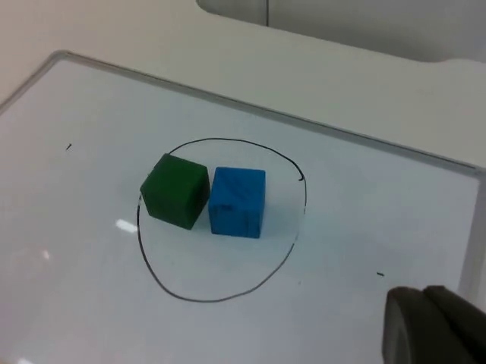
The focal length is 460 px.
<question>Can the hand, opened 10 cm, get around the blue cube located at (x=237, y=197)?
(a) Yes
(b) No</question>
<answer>(a) Yes</answer>
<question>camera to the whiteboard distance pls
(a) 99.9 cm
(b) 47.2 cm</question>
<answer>(b) 47.2 cm</answer>
